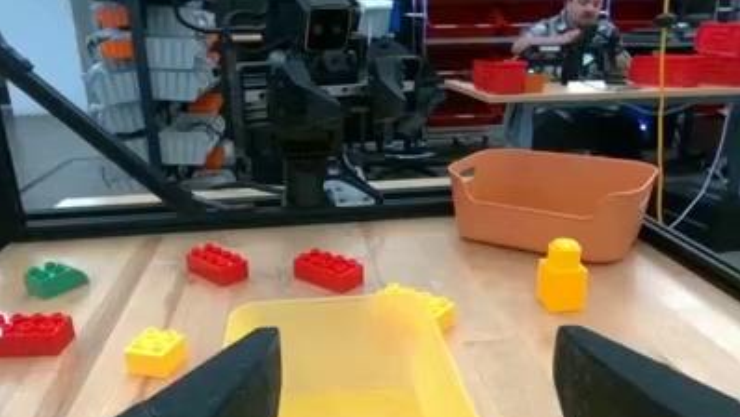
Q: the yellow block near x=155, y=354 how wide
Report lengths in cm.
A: 4.0 cm
